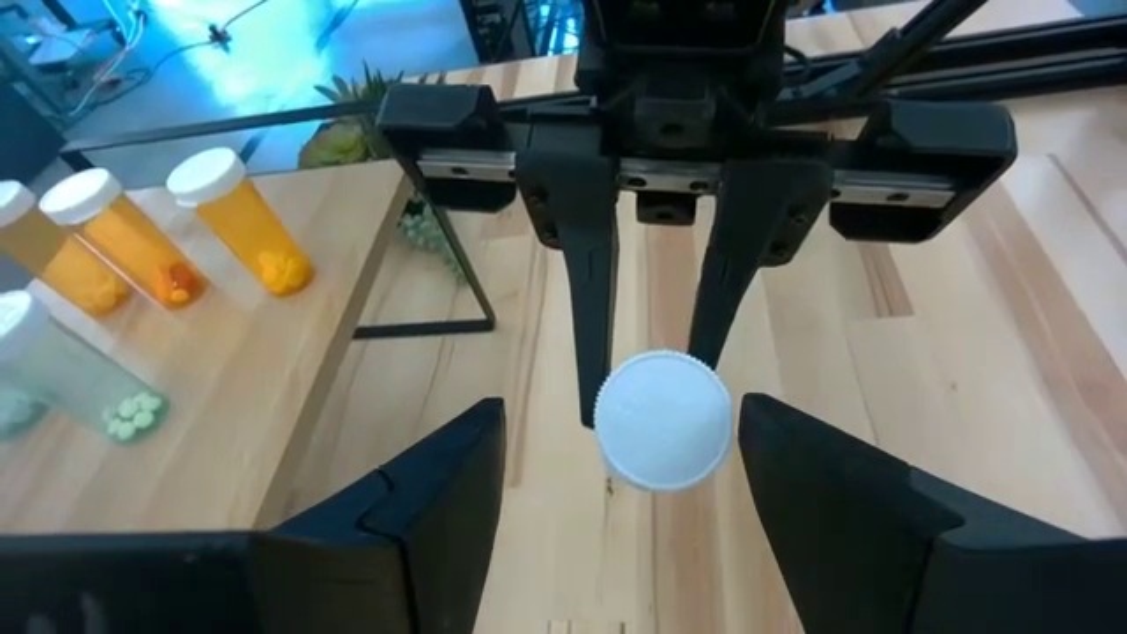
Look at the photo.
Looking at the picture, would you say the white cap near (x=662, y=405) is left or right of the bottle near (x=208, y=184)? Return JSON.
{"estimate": "right"}
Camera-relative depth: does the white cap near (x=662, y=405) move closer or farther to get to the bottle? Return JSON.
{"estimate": "farther"}
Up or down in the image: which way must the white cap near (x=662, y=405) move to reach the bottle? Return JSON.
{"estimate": "up"}
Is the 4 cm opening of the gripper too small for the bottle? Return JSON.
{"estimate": false}
